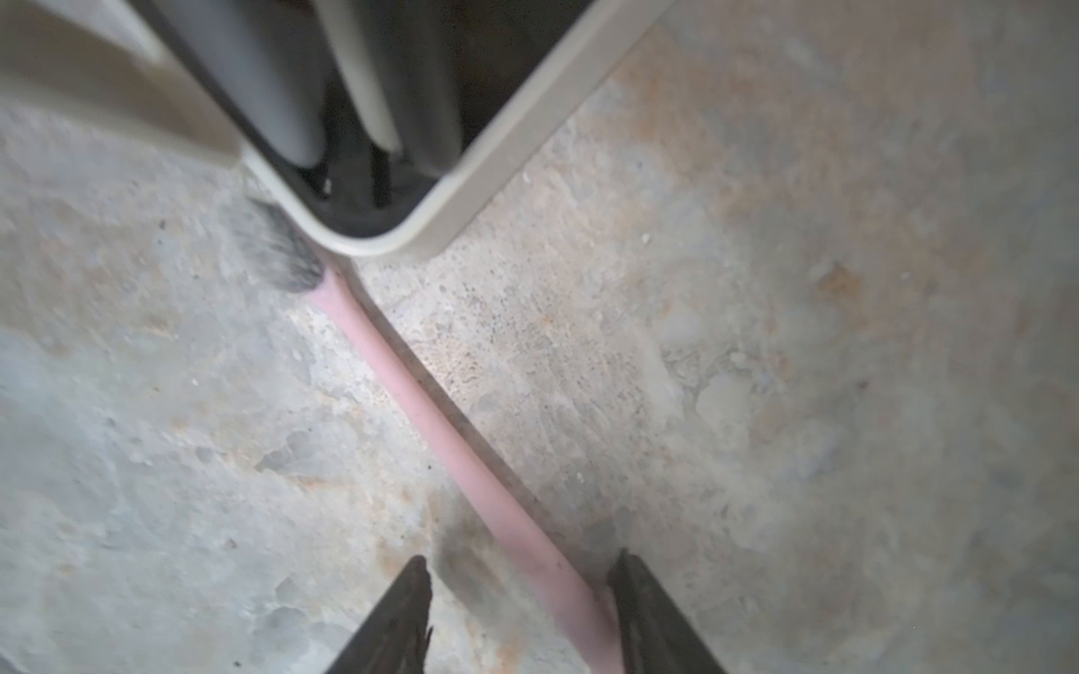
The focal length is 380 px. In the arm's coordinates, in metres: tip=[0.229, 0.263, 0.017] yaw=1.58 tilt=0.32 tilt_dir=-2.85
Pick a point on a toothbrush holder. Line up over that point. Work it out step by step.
Toothbrush holder: at (496, 174)
Spot straight below the gripper: (526, 562)
Offset right in the image ~ -0.006 m
Offset up in the image ~ 0.087 m
Image right, in the arm's axes = (cos(yaw), sin(yaw)) = (cos(1.58), sin(1.58)) = (-0.009, 1.000)
Image up, in the arm's axes = (-sin(yaw), cos(yaw)) = (-1.000, -0.009)
Move = offset right * image right + offset up * image up = -0.006 * (-0.009, 1.000) + 0.087 * (-1.000, -0.009) = (-0.087, -0.007) m
New position = tip + move = (0.229, 0.263) + (-0.087, -0.007) = (0.142, 0.256) m
Distance to move = sqrt((-0.087)**2 + (-0.007)**2) = 0.087 m
Lined up before the move (within 0.02 m)? 0.087 >= 0.02, so no
